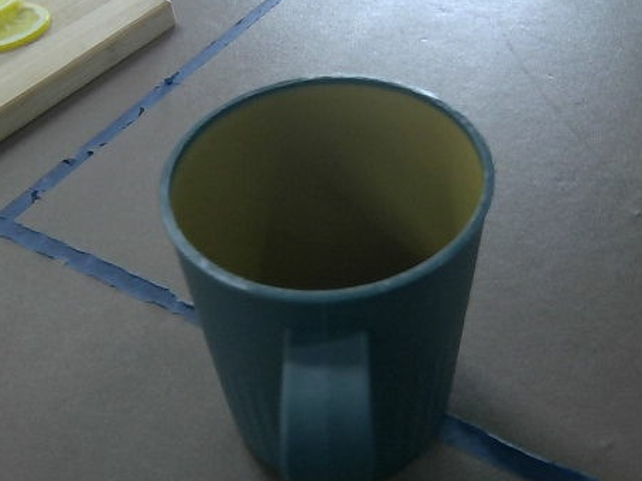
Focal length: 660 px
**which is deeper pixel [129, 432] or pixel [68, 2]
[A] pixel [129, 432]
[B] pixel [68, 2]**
B

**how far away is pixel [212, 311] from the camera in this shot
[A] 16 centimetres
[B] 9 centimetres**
A

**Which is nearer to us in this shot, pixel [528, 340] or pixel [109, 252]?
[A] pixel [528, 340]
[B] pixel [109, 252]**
A

